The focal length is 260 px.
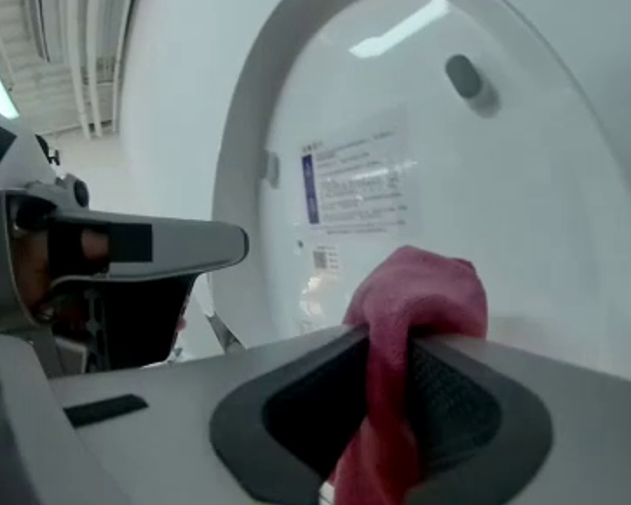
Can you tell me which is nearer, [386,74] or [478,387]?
[478,387]

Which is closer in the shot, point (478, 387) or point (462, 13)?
point (478, 387)

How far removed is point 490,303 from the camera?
17.3 cm

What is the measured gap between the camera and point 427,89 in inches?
6.61

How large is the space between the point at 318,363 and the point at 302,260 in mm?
251

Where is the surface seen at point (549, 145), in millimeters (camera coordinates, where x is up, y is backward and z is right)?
(64, -114, 145)

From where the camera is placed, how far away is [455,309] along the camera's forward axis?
0.10 metres

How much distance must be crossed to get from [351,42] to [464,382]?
287mm

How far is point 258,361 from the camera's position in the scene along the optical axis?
83mm

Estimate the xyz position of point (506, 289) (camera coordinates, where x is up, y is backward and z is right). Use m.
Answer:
(-0.033, -0.161, 0.135)

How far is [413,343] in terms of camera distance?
94mm

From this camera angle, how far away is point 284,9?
230 mm

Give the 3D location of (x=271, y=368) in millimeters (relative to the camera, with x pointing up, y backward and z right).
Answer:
(-34, -79, -14)

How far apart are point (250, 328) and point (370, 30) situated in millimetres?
406

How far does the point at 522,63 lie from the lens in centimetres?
10.8

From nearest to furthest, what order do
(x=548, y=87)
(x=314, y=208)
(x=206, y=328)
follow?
(x=548, y=87)
(x=314, y=208)
(x=206, y=328)

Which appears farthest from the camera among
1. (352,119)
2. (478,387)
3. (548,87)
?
(352,119)

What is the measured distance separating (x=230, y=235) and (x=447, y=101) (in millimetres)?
175

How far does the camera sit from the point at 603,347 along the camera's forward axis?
11.4cm

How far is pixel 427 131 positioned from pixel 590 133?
0.12 m

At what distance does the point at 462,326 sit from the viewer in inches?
3.86

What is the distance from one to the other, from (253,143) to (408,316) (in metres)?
0.32

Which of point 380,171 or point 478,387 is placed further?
point 380,171
